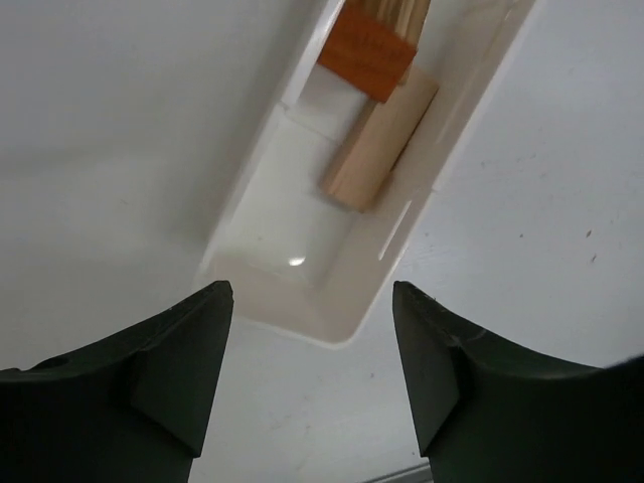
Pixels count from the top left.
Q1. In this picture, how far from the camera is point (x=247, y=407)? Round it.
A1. Approximately 30 cm.

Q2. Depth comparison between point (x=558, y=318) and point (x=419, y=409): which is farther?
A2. I think point (x=558, y=318).

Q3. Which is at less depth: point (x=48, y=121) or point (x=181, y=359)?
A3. It looks like point (x=181, y=359) is nearer.

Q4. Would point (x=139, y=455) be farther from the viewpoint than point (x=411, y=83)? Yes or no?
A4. no

